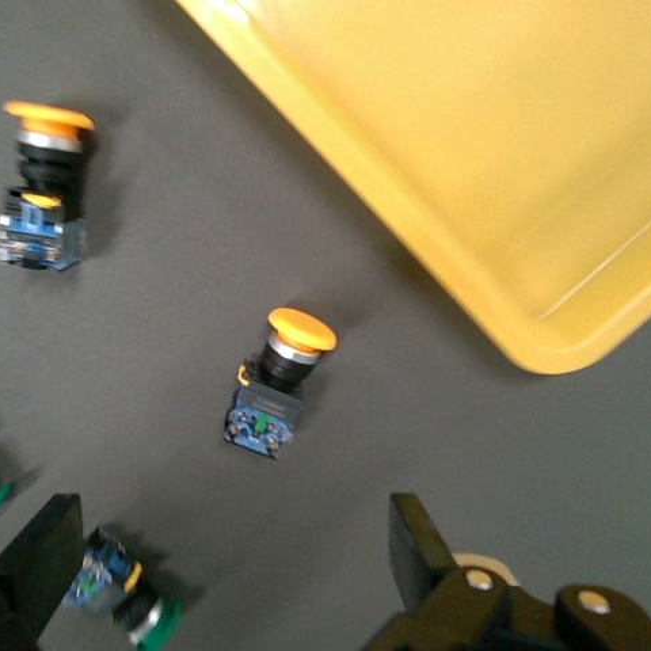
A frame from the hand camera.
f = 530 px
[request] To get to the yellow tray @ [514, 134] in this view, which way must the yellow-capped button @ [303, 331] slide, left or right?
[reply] right
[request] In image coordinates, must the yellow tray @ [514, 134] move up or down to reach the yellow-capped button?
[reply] down
